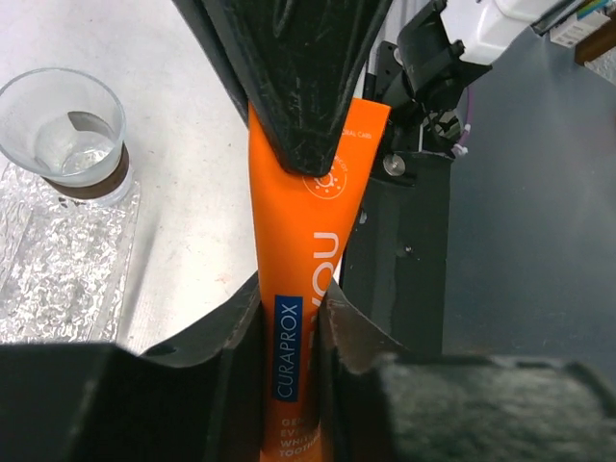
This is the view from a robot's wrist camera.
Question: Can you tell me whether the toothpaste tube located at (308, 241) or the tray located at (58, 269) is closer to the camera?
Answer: The toothpaste tube.

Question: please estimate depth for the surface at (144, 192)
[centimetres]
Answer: Around 37.5 centimetres.

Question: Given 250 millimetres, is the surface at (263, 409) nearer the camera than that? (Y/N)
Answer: Y.

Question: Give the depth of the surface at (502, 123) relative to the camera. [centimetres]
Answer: Around 55.8 centimetres.

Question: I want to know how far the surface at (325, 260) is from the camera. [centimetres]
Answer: Around 10.5 centimetres.

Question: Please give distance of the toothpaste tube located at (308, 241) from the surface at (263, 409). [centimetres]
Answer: Around 4.8 centimetres.

